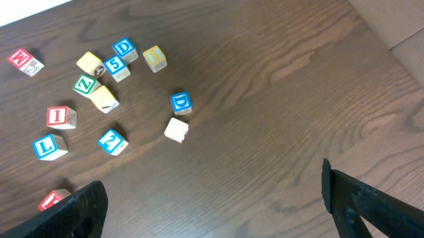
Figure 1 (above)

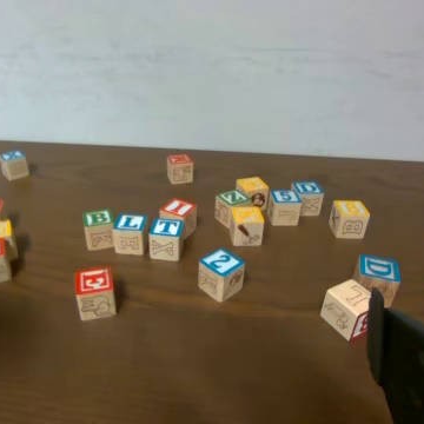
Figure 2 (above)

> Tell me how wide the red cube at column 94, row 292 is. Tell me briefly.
Width-wise, the red cube at column 94, row 292 comes in at 2.9 centimeters.
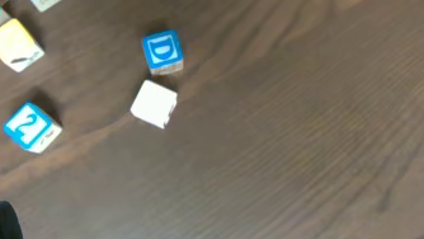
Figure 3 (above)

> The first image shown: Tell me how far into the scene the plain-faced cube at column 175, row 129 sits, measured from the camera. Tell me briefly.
The depth of the plain-faced cube at column 175, row 129 is 35.6 centimeters.
